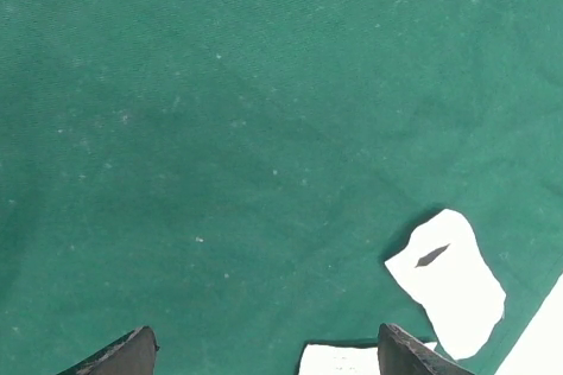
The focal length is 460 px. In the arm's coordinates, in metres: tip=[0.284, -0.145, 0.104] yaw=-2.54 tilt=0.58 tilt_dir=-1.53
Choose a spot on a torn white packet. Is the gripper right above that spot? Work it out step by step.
Torn white packet: at (442, 269)
Spot straight below the gripper: (213, 244)
Error right in the image ≈ 0.130 m
Error up in the image ≈ -0.026 m
Image right, in the arm's axes = (cos(yaw), sin(yaw)) = (cos(-2.54), sin(-2.54)) = (-0.824, -0.566)
Image up, in the arm's axes = (-sin(yaw), cos(yaw)) = (0.566, -0.824)
Move = error right × image right + error up × image up = 0.130 × (-0.824, -0.566) + (-0.026) × (0.566, -0.824) = (-0.122, -0.052) m
Target = tip + move = (0.284, -0.145) + (-0.122, -0.052) = (0.162, -0.197) m
Distance to move = √((-0.122)² + (-0.052)²) = 0.133 m
Lined up (within 0.02 m)? 0.133 ≥ 0.02, so no
